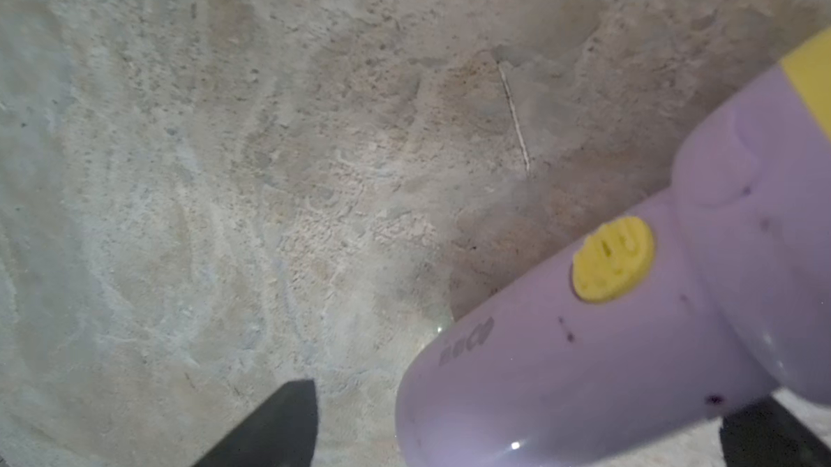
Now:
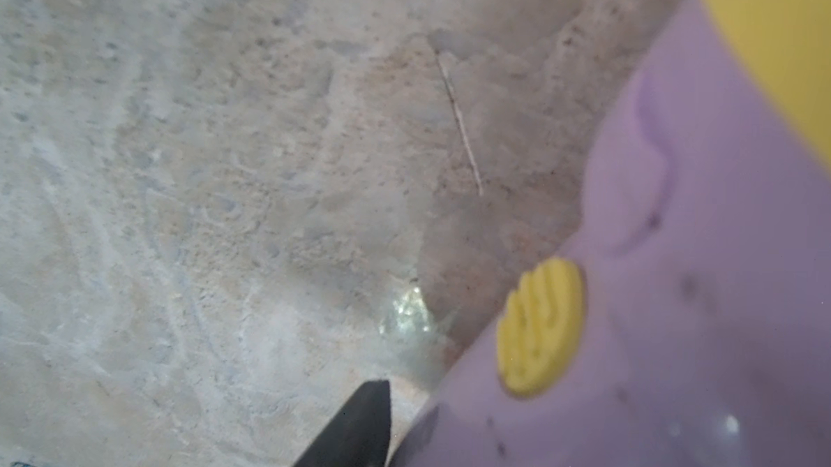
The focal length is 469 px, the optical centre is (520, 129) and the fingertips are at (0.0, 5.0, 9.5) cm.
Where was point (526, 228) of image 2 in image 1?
[562, 195]
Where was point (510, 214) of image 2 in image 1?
[550, 184]
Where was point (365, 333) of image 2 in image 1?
[429, 301]
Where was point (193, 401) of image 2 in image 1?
[271, 385]
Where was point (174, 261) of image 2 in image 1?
[275, 247]
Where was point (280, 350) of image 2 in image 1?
[355, 325]
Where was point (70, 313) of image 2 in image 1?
[175, 306]
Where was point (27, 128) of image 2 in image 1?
[174, 140]
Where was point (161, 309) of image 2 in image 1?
[256, 294]
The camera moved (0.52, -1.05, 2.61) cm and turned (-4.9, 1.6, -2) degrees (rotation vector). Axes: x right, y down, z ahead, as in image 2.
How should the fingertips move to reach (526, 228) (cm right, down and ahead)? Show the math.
Same point in image 1: (562, 195)
Lens distortion: small
With the camera's turn undone = (562, 195) rotated by (4.9, -1.6, 2) degrees = (547, 156)
Shift in y = 156 - 228 = -72 px
Pixels from centre = 156 - 129 = 27 px
Depth = (focal length * move down - pixels from centre * move ahead) / shift = (469 * (-1.05) - 27 * 2.61) / (-72) = (-492.45 - 70.47) / (-72) = -562.92 / (-72) = 7.8 cm
Right of the camera = (x - centre x) * depth / focal length = (526 - 520) * 7.8 / 469 = 0.1 cm
Down from the camera = (y - centre y) * depth / focal length = (228 - 129) * 7.8 / 469 = 1.6 cm
From the fingertips = (right, down, depth) - fingertips = (0.1, 1.6, 7.8) - (0.0, 5.0, 9.5) = (0.1, -3.4, -1.7) cm
Between the fingers? no
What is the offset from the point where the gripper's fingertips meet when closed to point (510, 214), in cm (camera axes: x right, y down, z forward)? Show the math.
Same point in image 1: (550, 184)
Lens distortion: small
With the camera's turn undone = (550, 184) rotated by (4.9, -1.6, 2) degrees = (535, 144)
Shift in y = 144 - 214 = -70 px
Pixels from centre = 144 - 129 = 15 px
Depth = (focal length * move down - pixels from centre * move ahead) / shift = (469 * (-1.05) - 15 * 2.61) / (-70) = (-492.45 - 39.15) / (-70) = -531.6 / (-70) = 7.6 cm
Right of the camera = (x - centre x) * depth / focal length = (510 - 520) * 7.6 / 469 = -0.2 cm
Down from the camera = (y - centre y) * depth / focal length = (214 - 129) * 7.6 / 469 = 1.4 cm
From the fingertips = (right, down, depth) - fingertips = (-0.2, 1.4, 7.6) - (0.0, 5.0, 9.5) = (-0.2, -3.6, -1.9) cm
Between the fingers? no
